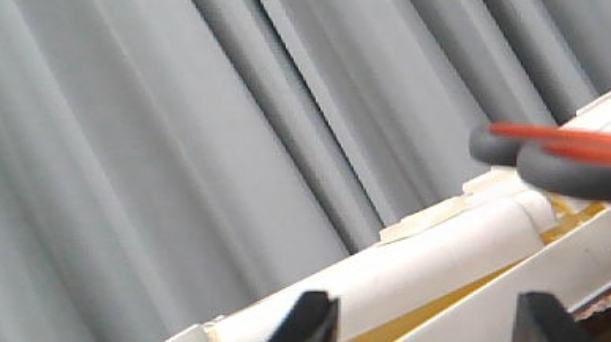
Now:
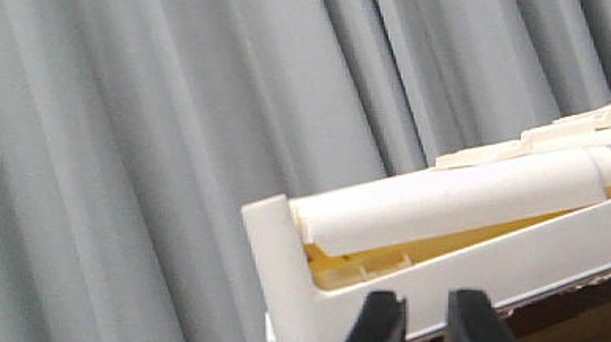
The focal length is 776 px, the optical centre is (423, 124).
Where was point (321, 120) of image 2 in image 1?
[270, 213]
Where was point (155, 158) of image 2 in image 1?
[105, 291]
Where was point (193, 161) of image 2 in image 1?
[145, 285]
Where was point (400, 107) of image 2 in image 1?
[348, 182]
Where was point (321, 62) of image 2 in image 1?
[258, 154]
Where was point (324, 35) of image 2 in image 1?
[255, 126]
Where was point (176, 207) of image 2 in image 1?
[136, 337]
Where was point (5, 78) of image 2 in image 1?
out of view
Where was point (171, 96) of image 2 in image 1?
[109, 224]
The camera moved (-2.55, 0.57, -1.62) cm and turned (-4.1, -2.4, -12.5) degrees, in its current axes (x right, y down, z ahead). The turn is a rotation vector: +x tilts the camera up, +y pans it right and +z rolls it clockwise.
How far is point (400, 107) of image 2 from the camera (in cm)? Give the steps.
Match in image 1: (348, 182)
Lens distortion: small
Corrected for the turn = (348, 182) rotated by (4.1, 2.4, 12.5) degrees = (376, 113)
Parallax in x = 376 - 400 = -24 px
Pixels from centre = 376 - 423 = -47 px
Depth = (focal length * move right - pixels from centre * move ahead) / parallax = (776 * (-2.55) - (-47) * (-1.62)) / (-24) = (-1978.8 - 76.14) / (-24) = -2054.94 / (-24) = 85.6 cm
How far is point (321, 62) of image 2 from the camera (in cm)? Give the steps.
Match in image 1: (258, 154)
Lens distortion: small
Corrected for the turn = (258, 154) rotated by (4.1, 2.4, 12.5) degrees = (295, 66)
Parallax in x = 295 - 321 = -26 px
Pixels from centre = 295 - 423 = -128 px
Depth = (focal length * move right - pixels from centre * move ahead) / parallax = (776 * (-2.55) - (-128) * (-1.62)) / (-26) = (-1978.8 - 207.36) / (-26) = -2186.16 / (-26) = 84.1 cm
